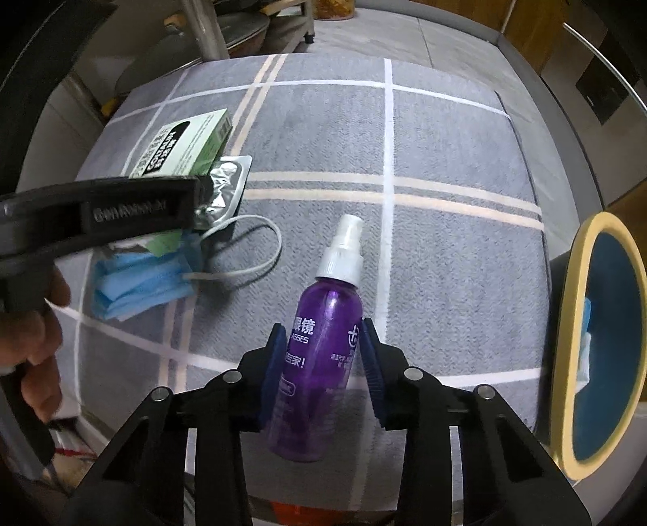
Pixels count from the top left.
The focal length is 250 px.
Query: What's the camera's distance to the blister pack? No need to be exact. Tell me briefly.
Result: Close to 156mm.
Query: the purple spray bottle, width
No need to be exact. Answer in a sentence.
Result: I'd say 30mm.
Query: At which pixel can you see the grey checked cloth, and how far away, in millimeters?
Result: x=445, y=141, 163mm
